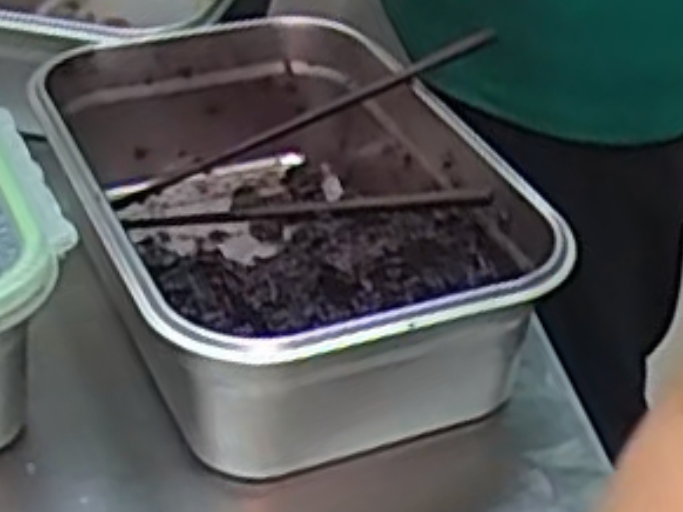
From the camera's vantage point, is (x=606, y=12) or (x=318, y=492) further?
(x=606, y=12)

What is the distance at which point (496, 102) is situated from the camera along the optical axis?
970 millimetres

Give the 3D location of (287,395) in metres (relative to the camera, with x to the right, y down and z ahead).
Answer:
(-0.022, 0.056, 0.524)

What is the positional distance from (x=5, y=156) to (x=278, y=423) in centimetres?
18.7

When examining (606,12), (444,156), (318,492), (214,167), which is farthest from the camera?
(606,12)

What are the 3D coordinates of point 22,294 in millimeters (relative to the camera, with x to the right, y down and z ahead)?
(-129, 16, 525)

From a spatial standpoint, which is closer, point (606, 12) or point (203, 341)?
point (203, 341)

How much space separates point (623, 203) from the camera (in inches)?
42.81

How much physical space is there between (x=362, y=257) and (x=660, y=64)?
46.3 cm

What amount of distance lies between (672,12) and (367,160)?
32.1cm

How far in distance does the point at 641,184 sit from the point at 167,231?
513mm

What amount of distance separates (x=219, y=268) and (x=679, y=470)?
0.27 metres

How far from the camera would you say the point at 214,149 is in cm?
77.2

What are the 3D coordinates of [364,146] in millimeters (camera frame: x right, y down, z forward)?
(14, -64, 770)

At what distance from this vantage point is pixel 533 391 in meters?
0.62

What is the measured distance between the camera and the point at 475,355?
1.888 ft

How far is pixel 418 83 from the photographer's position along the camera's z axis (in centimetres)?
68.0

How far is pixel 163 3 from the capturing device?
1021 millimetres

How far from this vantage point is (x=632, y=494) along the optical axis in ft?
1.24

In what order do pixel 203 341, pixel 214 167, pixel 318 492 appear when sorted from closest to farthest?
pixel 203 341
pixel 318 492
pixel 214 167

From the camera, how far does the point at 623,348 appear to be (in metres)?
1.18

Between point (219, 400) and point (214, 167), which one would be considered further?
point (214, 167)

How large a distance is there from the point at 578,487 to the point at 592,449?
0.02 metres
